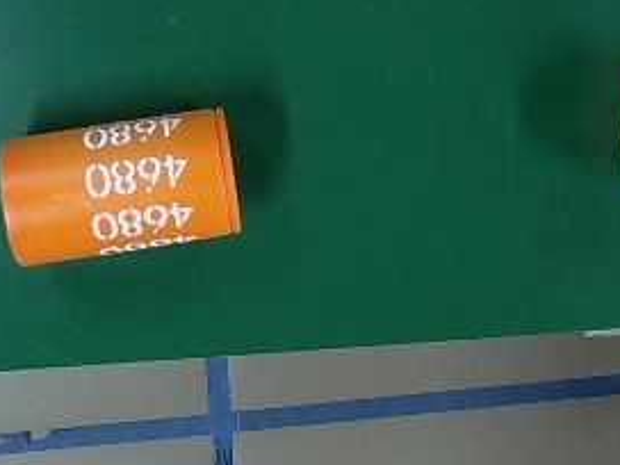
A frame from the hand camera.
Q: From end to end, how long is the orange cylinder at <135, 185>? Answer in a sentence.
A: The object referred to as the orange cylinder at <135, 185> is roughly 3 inches long.
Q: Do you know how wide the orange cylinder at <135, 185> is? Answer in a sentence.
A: The orange cylinder at <135, 185> is approximately 2 inches in width.
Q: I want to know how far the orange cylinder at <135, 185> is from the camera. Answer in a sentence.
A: As far as I can tell, the orange cylinder at <135, 185> is 14 inches from the camera.
